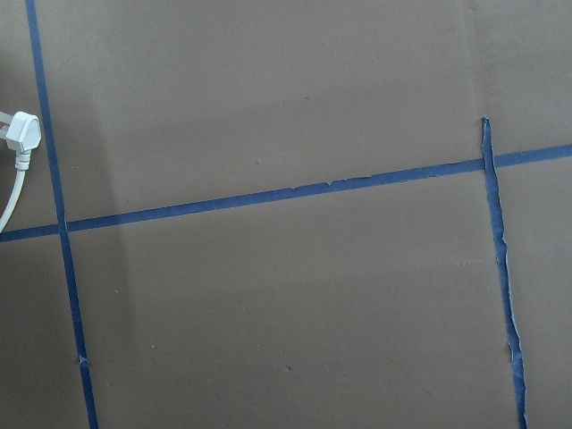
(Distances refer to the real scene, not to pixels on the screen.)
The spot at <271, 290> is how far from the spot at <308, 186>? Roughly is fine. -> about 102mm
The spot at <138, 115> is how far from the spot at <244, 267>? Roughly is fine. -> about 177mm
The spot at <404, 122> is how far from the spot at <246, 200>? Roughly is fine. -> about 156mm
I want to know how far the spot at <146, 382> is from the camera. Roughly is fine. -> about 405mm
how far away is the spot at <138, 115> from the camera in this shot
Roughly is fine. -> about 399mm
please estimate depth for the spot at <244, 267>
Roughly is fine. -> about 386mm
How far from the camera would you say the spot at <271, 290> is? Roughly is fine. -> about 382mm
